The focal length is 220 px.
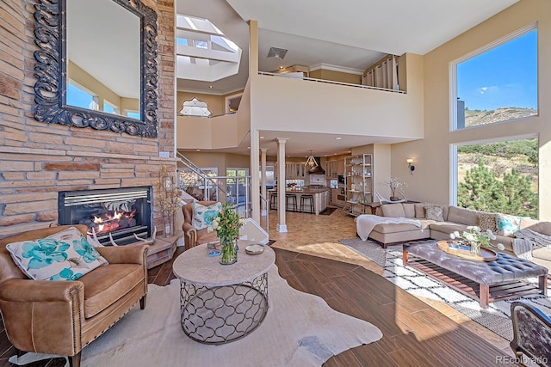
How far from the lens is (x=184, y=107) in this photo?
822cm

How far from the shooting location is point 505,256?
299cm

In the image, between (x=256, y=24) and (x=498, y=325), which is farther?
(x=256, y=24)

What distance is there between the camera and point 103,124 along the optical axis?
125 inches

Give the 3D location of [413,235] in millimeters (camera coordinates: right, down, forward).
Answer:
(3026, 1131, 4859)

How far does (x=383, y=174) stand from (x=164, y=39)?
6.95 metres

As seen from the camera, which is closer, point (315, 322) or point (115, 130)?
point (315, 322)

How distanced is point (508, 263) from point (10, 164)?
590 cm

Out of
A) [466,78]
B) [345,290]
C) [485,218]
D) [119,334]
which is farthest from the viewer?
[466,78]

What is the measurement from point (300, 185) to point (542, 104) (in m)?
8.74

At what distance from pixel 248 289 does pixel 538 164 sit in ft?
17.6

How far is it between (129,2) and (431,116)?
7.06 meters

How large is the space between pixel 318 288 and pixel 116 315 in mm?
2202

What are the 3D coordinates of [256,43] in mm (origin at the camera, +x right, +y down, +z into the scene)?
(-436, -3160, 4996)

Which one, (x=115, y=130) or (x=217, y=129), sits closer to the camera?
(x=115, y=130)

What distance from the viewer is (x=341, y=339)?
197 cm

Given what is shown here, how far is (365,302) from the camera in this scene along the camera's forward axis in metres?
2.58

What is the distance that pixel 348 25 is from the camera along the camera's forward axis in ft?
16.5

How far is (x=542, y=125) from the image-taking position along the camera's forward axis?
3850 millimetres

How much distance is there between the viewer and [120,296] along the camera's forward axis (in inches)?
77.7

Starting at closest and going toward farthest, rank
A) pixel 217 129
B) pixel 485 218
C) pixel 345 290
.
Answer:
pixel 345 290 < pixel 485 218 < pixel 217 129

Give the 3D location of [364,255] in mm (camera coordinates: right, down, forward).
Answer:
(1664, 1351, 4145)

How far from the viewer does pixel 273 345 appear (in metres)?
1.90
